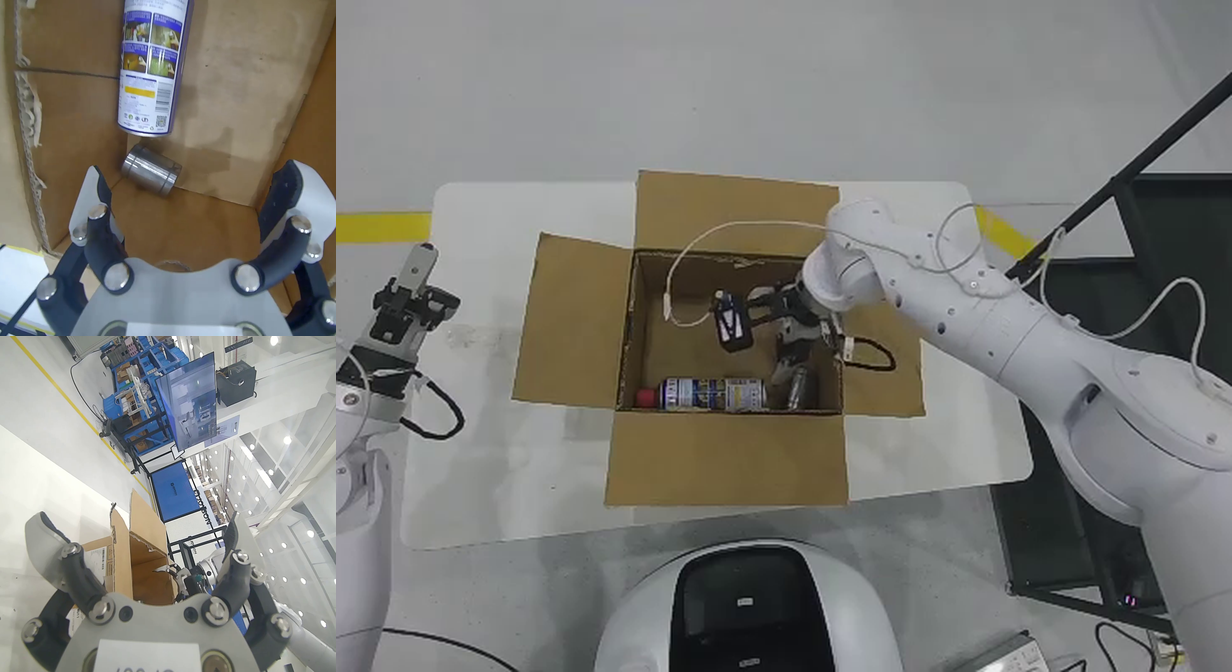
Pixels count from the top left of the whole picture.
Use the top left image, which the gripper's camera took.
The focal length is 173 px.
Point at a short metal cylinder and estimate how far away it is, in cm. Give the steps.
Location: (151, 175)
Endpoints: (126, 157), (175, 182)
Size in pixels = √((175 − 126)² + (182 − 157)²) = 55 px
Real size ≈ 6.9 cm
Depth = focal length × real size / size in pixels = 173 × 6.9 / 55 = 21.7 cm
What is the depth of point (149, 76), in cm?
15.9
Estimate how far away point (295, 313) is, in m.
0.065
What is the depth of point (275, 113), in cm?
21.9
